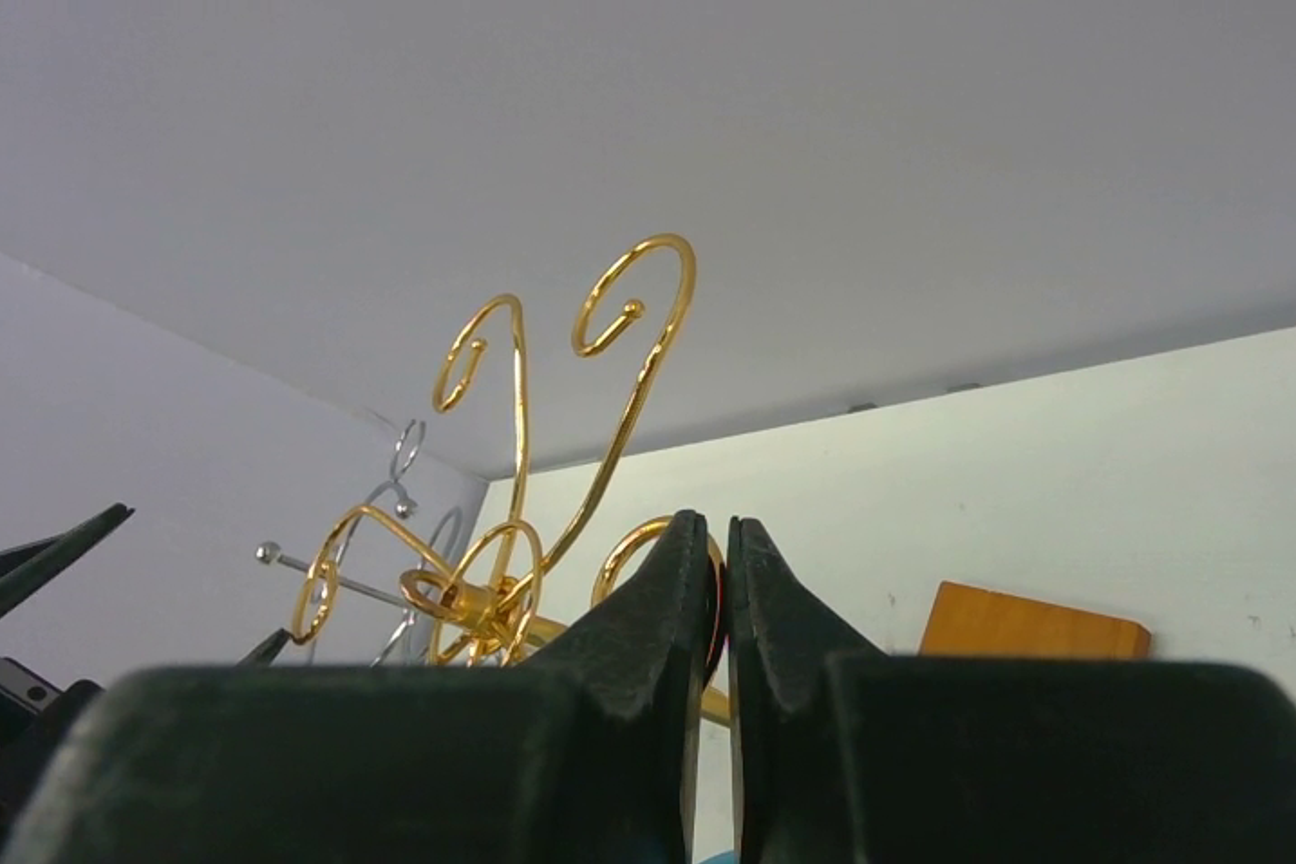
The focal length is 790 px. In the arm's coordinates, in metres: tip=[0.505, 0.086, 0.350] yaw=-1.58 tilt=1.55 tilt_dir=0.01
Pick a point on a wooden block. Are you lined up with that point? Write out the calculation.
Wooden block: at (984, 624)
Spot straight below the gripper: (1214, 828)
Error right in the image ~ -0.078 m
Error up in the image ~ 0.116 m
Image right, in the arm's axes = (cos(yaw), sin(yaw)) = (cos(-1.58), sin(-1.58)) = (-0.009, -1.000)
Image up, in the arm's axes = (-sin(yaw), cos(yaw)) = (1.000, -0.009)
Move = error right * image right + error up * image up = -0.078 * (-0.009, -1.000) + 0.116 * (1.000, -0.009) = (0.117, 0.077) m
Target = tip + move = (0.505, 0.086) + (0.117, 0.077) = (0.622, 0.163) m
Length of the move = sqrt(0.117**2 + 0.077**2) = 0.140 m
Lined up (within 0.02 m)? 0.140 >= 0.02, so no
